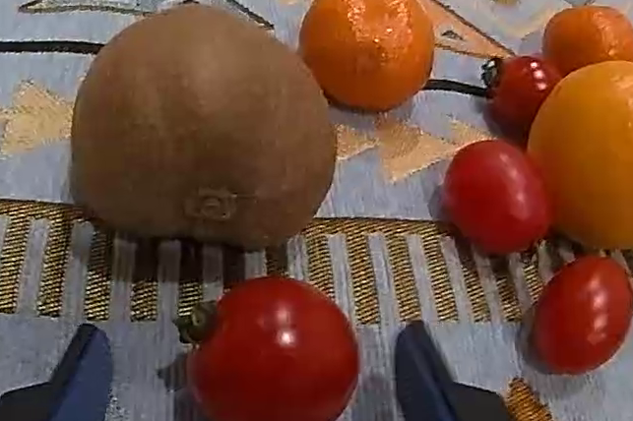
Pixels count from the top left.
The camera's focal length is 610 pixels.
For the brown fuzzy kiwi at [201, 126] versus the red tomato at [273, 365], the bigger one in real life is the brown fuzzy kiwi.
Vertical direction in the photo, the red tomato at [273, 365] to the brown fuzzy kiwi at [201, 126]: up.
